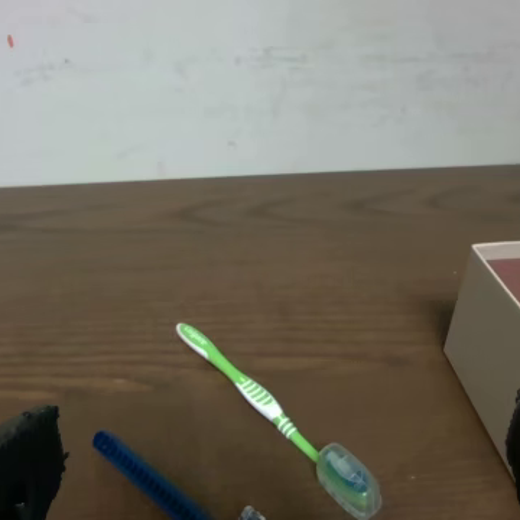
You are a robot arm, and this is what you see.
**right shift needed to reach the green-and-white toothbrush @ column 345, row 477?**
yes

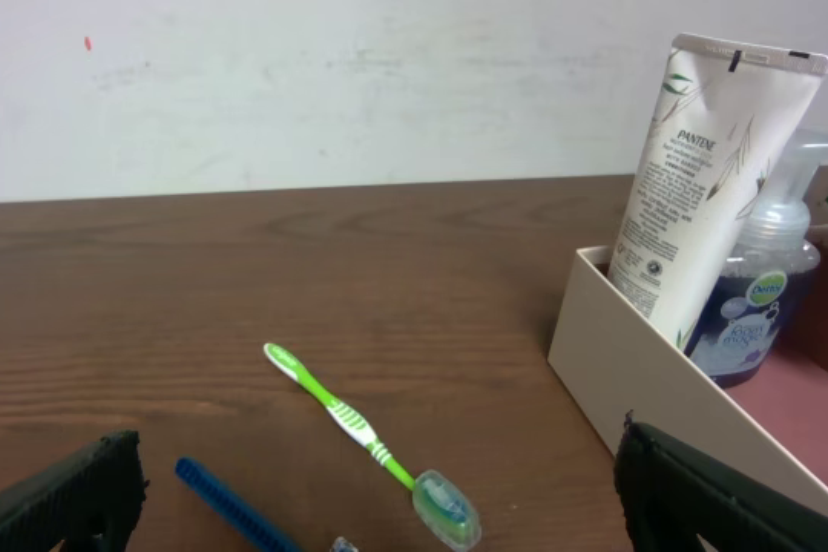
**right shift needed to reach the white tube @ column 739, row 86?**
yes

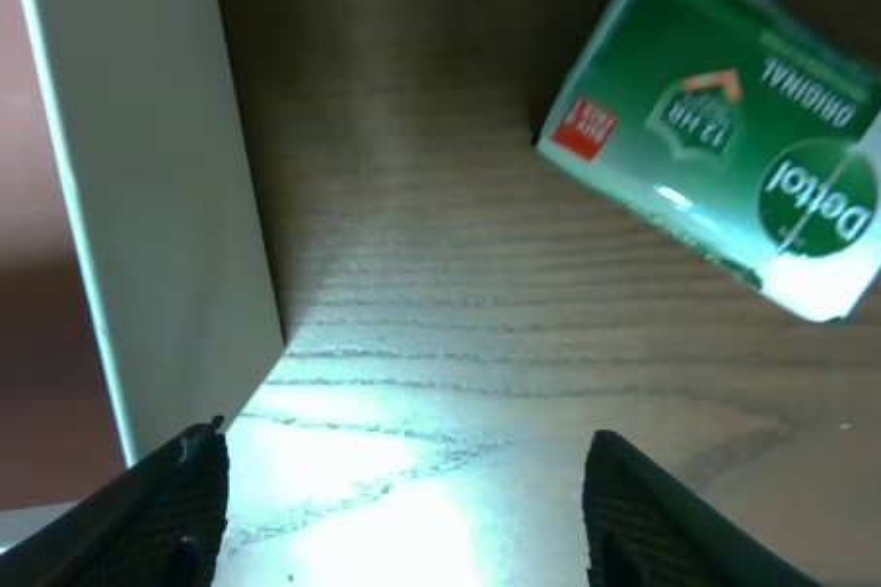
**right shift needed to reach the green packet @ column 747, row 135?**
yes

